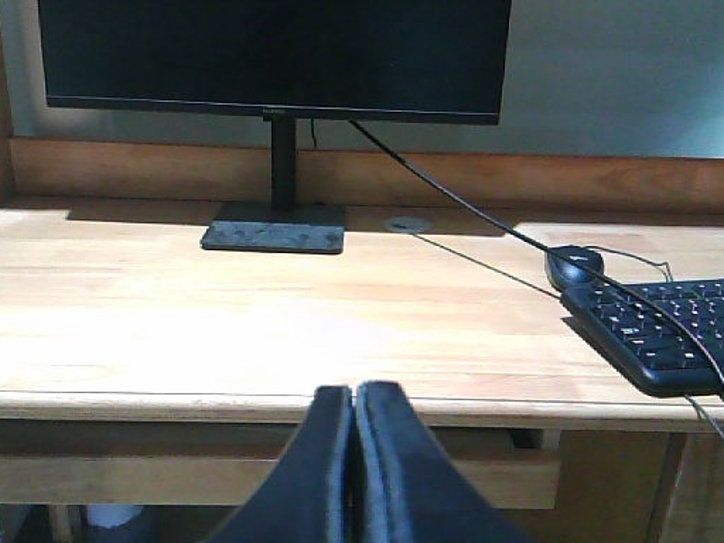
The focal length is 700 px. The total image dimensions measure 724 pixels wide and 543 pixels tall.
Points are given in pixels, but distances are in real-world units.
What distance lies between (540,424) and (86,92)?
0.627m

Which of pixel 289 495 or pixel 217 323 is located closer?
pixel 289 495

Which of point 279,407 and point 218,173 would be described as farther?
point 218,173

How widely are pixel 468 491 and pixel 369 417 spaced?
0.97 inches

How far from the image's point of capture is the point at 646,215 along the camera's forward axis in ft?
3.449

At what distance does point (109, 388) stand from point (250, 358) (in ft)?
0.386

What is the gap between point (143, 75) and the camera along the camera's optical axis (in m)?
0.824

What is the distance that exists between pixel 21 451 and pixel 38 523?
2.475ft

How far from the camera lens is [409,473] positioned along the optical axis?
8.8 cm

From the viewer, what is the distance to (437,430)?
60.5cm

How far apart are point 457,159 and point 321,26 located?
32.0 centimetres

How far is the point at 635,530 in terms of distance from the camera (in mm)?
701

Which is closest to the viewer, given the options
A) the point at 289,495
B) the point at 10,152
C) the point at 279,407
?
the point at 289,495

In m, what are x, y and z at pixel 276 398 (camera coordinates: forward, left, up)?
(0.561, 0.068, -0.101)

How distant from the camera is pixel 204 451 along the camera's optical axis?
0.587m

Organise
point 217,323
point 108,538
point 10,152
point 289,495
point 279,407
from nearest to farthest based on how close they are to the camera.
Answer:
point 289,495, point 279,407, point 217,323, point 10,152, point 108,538

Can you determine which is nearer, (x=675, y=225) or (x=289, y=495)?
(x=289, y=495)

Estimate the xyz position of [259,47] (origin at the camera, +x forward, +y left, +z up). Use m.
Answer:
(0.818, 0.119, 0.262)

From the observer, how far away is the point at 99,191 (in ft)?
3.370

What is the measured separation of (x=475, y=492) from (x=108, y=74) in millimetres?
842

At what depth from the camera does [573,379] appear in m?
0.630

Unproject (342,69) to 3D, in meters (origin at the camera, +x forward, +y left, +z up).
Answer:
(0.829, 0.022, 0.239)

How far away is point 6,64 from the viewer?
986mm
